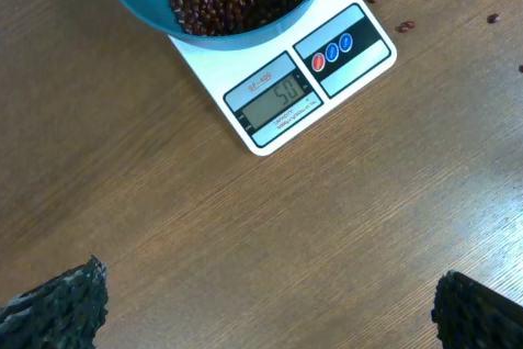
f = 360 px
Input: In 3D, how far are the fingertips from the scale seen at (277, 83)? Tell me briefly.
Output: Roughly 23.0cm.
